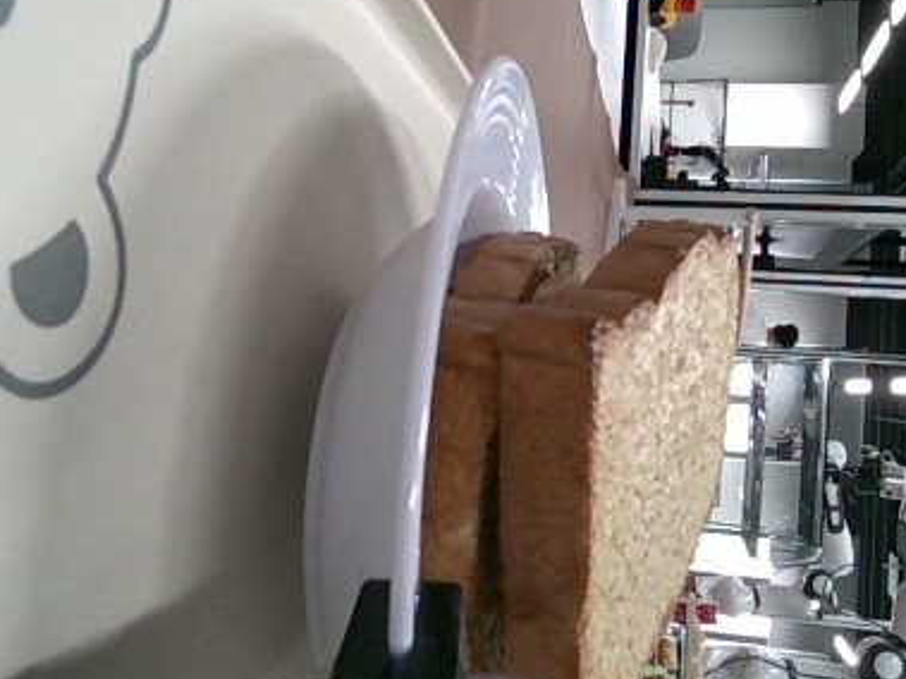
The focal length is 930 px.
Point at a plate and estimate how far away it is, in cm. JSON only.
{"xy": [376, 390], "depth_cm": 16.8}
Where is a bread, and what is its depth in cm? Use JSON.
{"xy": [615, 362], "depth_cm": 17.3}
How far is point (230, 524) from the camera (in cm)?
18.7
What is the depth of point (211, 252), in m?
0.173
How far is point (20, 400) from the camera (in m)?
0.124
